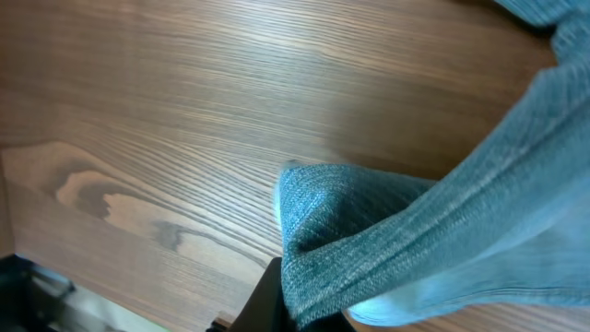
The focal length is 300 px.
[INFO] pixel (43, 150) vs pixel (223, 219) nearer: pixel (223, 219)
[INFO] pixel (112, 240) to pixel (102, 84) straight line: 0.220 meters
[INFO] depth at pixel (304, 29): 0.270 meters
